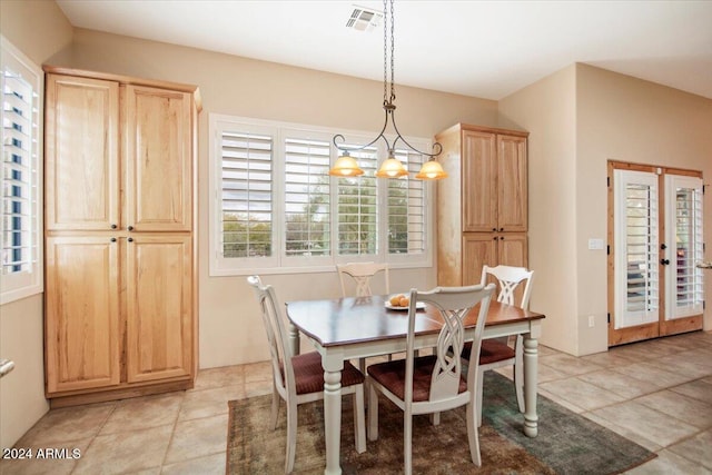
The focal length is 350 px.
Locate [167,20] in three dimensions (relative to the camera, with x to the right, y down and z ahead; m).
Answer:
(-1.54, -1.77, 2.82)

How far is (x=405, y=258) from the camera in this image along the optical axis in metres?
3.99

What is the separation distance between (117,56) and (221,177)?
4.38ft

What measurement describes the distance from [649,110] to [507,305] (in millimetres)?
3391

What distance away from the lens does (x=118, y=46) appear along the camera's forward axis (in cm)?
304

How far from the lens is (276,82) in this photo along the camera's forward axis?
3520 mm

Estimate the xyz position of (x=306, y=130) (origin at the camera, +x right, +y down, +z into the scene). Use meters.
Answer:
(-0.51, -1.11, 3.59)

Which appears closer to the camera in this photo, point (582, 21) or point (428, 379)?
point (428, 379)

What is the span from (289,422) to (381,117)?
320 cm

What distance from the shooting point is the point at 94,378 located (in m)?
2.52

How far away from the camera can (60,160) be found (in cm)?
245

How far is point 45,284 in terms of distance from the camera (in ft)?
7.87

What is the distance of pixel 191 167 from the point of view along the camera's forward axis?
9.05ft

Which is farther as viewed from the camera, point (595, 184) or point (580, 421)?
point (595, 184)

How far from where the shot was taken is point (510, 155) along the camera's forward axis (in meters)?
3.94

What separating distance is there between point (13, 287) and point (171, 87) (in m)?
1.71

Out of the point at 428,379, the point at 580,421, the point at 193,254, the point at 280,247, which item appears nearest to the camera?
the point at 428,379

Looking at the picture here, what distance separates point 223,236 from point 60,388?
1603 mm

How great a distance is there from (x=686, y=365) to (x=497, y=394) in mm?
2121

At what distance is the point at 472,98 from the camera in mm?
4430

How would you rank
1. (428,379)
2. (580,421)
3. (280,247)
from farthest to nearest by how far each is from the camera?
(280,247), (580,421), (428,379)

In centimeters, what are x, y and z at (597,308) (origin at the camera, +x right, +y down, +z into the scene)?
(257, 75, 367)

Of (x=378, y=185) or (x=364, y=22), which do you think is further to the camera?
(x=378, y=185)
